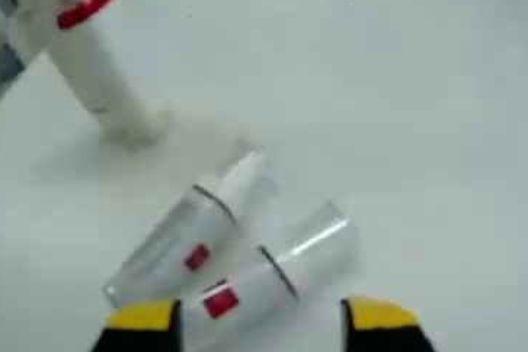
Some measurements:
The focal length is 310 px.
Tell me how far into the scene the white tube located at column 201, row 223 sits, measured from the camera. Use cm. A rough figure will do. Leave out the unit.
15
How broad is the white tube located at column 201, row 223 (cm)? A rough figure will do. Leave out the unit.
3
